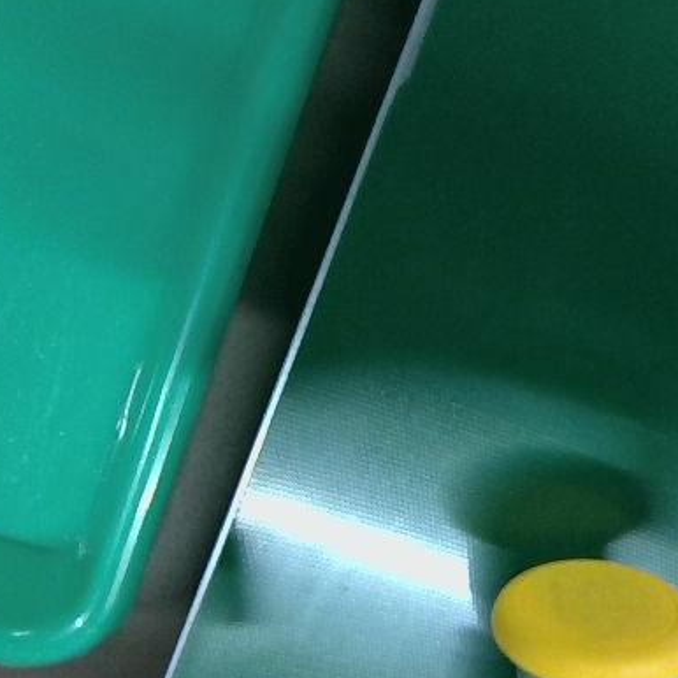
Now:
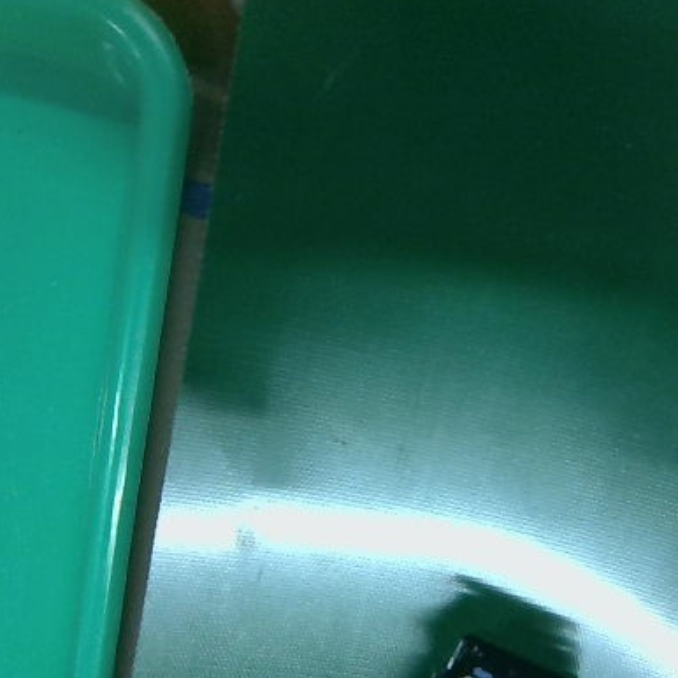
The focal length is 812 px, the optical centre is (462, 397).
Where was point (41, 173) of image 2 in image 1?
out of view
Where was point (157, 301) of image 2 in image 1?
[324, 19]
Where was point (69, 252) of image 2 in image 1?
out of view
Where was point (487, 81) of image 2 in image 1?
out of view
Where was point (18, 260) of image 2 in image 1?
out of view
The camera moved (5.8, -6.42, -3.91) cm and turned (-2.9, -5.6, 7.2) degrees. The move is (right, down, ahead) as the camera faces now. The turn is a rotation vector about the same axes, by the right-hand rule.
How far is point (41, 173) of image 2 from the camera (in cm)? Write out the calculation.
Same point in image 1: out of view, so can't triangulate
Estimated depth: about 22.7 cm
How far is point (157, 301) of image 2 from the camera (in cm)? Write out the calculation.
Same point in image 1: (324, 19)
Lens distortion: small
Corrected for the turn = (324, 19) rotated by (2.9, 5.6, -7.2) degrees = (353, -10)
Parallax in y = -10 - 301 = -311 px
Pixels from centre = -10 - 397 = -407 px
Depth = (focal length * move down - pixels from centre * move ahead) / parallax = (812 * (-6.42) - (-407) * (-3.91)) / (-311) = (-5213.04 - 1591.37) / (-311) = -6804.41 / (-311) = 21.9 cm
